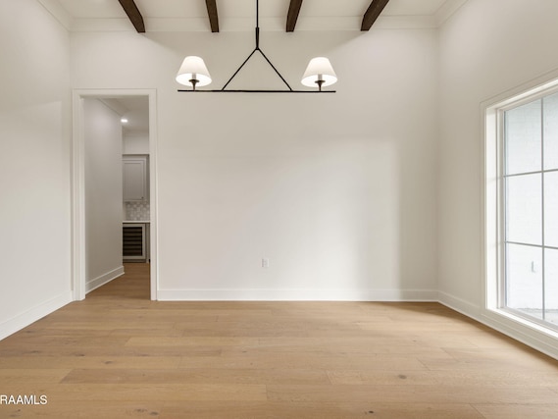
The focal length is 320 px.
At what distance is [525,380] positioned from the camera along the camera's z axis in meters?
2.18

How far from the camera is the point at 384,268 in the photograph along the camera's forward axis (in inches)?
159

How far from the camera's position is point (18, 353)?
2.49m

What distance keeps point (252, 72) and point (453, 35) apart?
2.36 meters

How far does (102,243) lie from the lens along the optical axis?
4.96 meters

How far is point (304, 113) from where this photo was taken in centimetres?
400

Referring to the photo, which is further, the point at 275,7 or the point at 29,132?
the point at 275,7

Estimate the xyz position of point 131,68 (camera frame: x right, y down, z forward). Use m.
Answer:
(-1.81, -1.73, 3.94)

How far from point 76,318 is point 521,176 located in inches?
179

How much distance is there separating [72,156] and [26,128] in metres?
0.81

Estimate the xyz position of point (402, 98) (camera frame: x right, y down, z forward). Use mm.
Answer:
(1524, -1369, 4025)

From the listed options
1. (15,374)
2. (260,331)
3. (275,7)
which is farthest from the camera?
(275,7)

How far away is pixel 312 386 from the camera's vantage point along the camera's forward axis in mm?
2060

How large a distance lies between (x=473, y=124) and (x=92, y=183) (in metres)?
4.95

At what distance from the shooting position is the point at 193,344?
267 cm

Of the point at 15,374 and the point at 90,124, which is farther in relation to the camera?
the point at 90,124

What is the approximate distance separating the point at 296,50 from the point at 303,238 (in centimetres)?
234

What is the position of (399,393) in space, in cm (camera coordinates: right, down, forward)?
(74, 113, 200)

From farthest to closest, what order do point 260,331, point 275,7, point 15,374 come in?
point 275,7 → point 260,331 → point 15,374

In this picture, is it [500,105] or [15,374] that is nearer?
[15,374]

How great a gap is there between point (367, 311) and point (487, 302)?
116 cm

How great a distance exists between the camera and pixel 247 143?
4.00 m

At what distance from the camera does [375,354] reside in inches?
99.6
